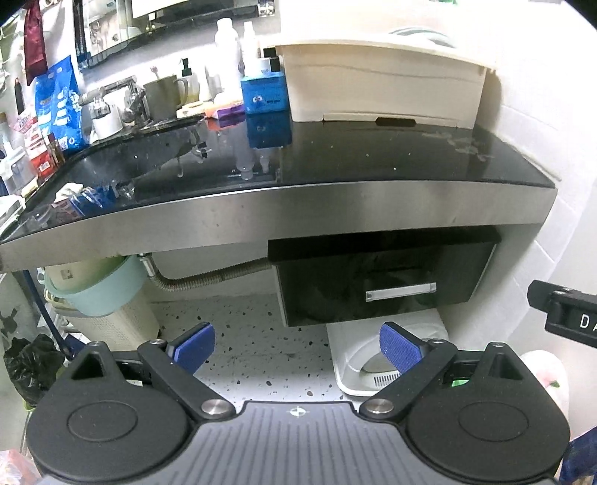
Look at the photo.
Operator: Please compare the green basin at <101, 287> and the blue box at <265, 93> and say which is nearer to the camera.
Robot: The blue box.
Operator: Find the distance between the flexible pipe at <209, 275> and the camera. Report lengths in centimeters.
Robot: ~77.1 cm.
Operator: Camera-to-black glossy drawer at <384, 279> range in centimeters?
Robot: ~49.2 cm.
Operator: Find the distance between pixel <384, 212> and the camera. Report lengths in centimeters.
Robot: ~31.2 cm.
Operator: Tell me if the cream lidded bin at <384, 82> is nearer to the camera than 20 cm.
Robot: No.
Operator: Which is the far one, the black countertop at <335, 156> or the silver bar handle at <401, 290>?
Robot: The silver bar handle.
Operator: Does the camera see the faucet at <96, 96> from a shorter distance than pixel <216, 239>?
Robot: No.
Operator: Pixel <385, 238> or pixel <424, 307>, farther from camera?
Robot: Pixel <424, 307>.
